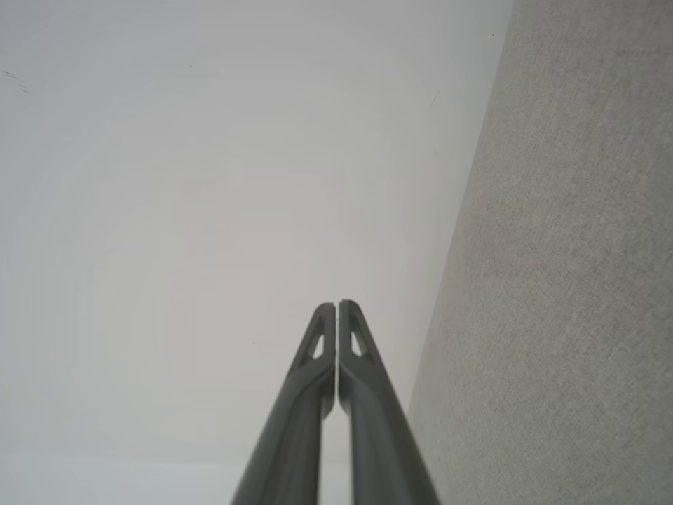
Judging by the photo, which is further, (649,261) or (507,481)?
(507,481)

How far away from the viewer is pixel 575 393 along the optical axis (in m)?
0.19

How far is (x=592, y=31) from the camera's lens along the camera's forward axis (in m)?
0.19

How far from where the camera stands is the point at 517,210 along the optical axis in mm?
257

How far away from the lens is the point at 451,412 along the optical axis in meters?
0.37

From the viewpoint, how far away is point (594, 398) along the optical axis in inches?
6.94

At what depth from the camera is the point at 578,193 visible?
0.632 feet

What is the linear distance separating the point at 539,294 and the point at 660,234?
87 millimetres

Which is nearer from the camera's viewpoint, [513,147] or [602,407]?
[602,407]

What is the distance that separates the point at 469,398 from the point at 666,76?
0.28m

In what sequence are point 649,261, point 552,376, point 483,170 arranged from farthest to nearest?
1. point 483,170
2. point 552,376
3. point 649,261

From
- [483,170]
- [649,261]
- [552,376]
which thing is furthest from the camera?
[483,170]

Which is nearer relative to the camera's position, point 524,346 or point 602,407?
point 602,407

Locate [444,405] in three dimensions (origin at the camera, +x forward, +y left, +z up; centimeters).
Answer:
(39.1, -12.1, -17.3)

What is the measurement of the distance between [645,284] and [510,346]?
0.387 ft

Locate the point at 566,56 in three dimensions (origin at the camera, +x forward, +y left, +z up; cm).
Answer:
(20.9, -14.2, 12.1)

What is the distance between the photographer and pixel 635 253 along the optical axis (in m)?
0.15

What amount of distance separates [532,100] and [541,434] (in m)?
0.23

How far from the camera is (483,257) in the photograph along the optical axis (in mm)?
312

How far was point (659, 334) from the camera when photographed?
14.3 centimetres

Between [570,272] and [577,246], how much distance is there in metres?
0.01

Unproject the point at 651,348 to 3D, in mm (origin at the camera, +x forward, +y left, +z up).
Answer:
(146, -135, -41)

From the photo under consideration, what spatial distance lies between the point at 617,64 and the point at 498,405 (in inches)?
9.25
